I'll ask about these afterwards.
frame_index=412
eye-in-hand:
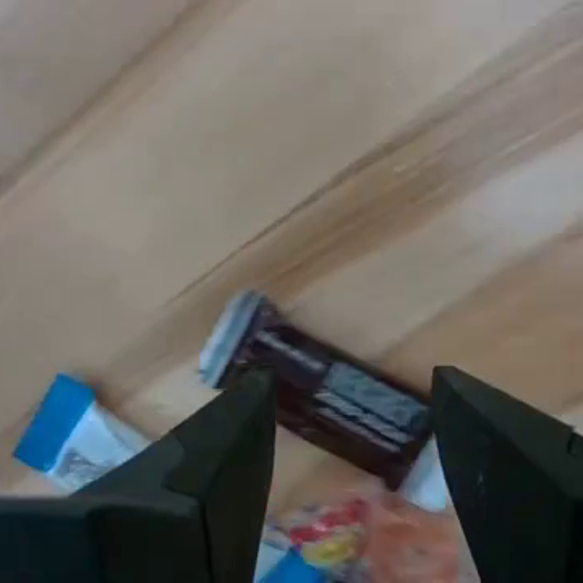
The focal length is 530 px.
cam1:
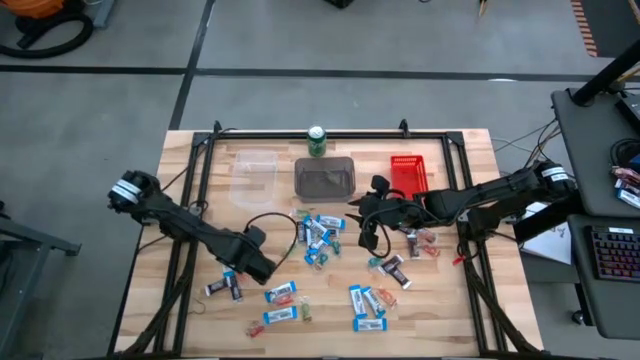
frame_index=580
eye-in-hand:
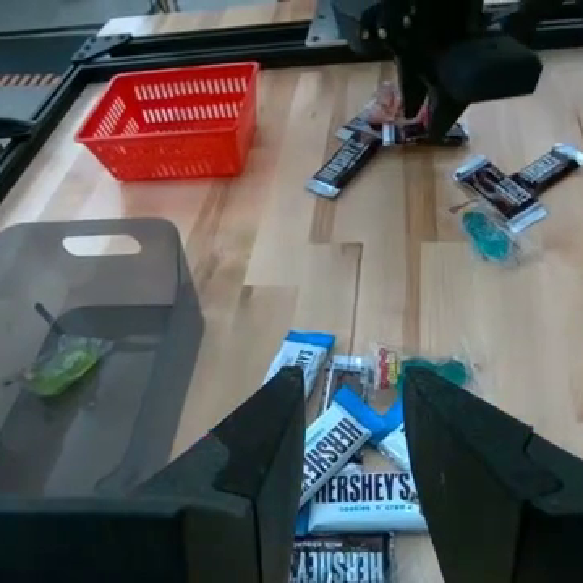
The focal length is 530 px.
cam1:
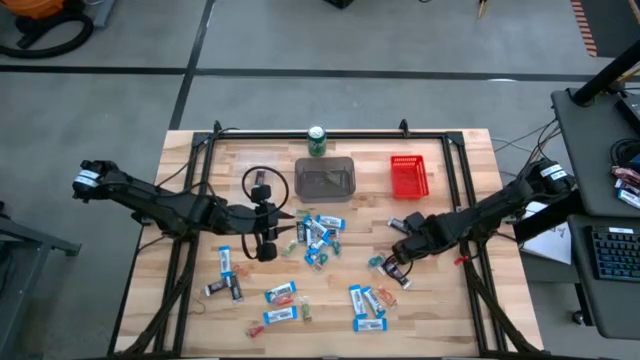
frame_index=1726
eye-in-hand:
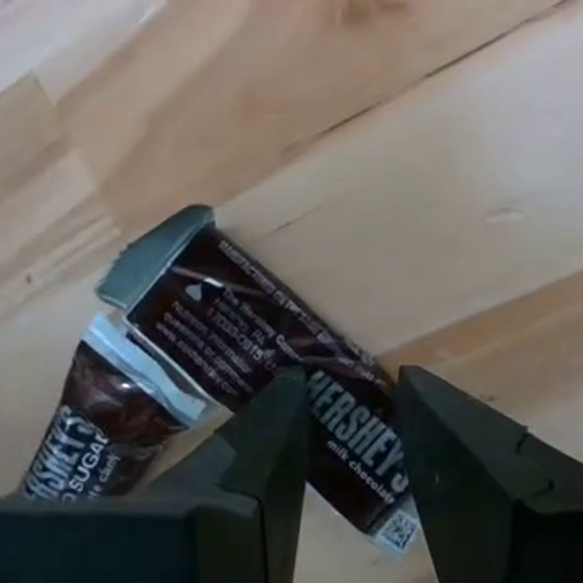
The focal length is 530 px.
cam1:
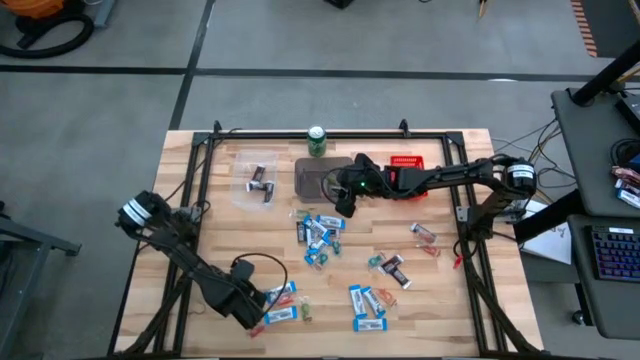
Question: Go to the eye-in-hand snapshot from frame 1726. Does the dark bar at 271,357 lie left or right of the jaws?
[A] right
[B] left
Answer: [B]

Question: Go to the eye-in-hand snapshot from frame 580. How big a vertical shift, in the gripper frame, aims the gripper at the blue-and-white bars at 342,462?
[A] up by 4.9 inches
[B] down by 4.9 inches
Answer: [B]

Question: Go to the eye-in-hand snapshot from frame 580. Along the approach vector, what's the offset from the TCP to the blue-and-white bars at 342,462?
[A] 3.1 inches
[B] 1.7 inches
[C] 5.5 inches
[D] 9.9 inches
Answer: [C]

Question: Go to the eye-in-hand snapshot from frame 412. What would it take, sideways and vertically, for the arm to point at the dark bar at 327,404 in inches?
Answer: Left by 0.2 inches, then down by 0.8 inches.

